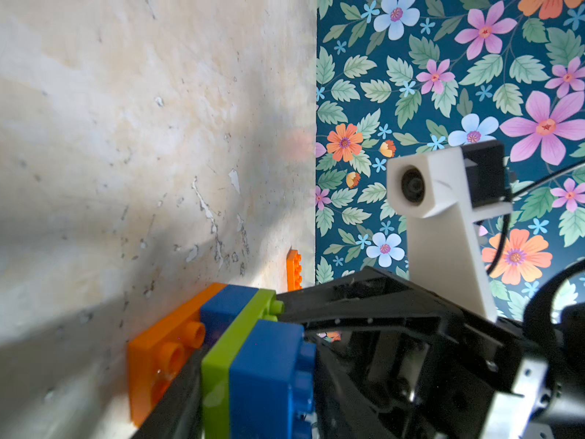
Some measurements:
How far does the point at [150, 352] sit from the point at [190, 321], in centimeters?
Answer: 2.4cm.
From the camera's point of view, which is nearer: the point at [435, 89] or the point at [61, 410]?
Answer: The point at [61, 410].
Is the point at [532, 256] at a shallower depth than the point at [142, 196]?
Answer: No.
